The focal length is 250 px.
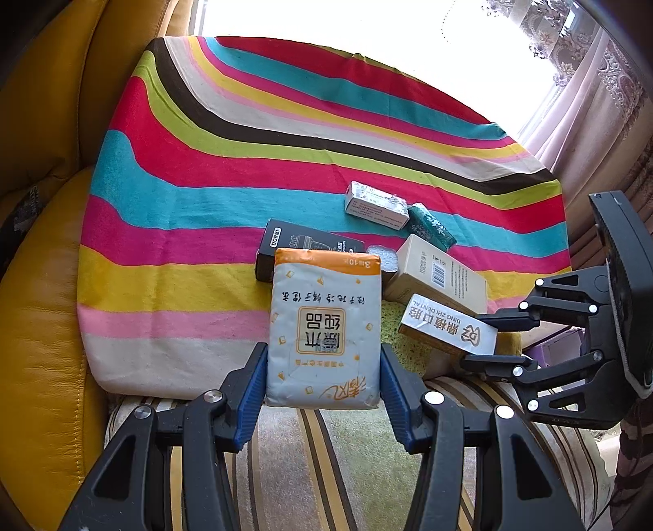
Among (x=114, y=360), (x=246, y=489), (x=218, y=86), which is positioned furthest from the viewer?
(x=218, y=86)

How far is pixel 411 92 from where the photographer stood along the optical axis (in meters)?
0.46

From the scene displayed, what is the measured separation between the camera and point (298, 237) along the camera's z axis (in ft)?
0.63

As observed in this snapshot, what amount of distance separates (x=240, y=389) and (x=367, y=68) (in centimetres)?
63.4

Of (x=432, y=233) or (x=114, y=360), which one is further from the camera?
(x=432, y=233)

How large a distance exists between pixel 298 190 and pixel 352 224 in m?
0.07

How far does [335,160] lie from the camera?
337 millimetres

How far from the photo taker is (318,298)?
10.9 cm

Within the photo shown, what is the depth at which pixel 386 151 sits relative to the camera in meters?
0.41

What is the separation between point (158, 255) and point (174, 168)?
11.7 cm

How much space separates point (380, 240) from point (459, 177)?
352mm

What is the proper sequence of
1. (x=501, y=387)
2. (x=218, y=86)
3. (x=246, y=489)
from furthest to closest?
(x=218, y=86)
(x=501, y=387)
(x=246, y=489)

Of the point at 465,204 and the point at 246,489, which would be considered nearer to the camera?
the point at 246,489

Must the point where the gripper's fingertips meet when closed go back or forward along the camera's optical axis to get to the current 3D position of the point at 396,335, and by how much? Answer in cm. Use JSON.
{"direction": "forward", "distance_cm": 6.8}

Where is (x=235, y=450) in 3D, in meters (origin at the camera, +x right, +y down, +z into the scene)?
(-0.027, 0.052, 0.062)

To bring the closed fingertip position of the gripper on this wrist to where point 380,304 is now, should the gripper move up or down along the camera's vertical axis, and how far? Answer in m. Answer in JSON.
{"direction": "up", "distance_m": 0.025}

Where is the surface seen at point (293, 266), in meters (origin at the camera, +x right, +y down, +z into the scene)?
(-0.013, -0.007, 0.113)

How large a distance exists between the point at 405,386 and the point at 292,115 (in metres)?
0.46

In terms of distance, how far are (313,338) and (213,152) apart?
0.29 metres

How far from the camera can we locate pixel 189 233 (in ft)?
0.70

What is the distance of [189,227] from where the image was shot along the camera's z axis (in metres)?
0.22

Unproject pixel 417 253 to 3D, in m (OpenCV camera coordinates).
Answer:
(0.082, -0.025, 0.203)

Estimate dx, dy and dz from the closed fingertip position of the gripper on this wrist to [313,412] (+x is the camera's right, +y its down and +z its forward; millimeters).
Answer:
(-5, 54, 25)

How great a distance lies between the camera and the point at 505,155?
0.48m

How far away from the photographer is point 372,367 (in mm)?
102

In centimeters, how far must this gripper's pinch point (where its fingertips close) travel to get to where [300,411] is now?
6.1

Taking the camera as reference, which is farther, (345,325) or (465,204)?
(465,204)
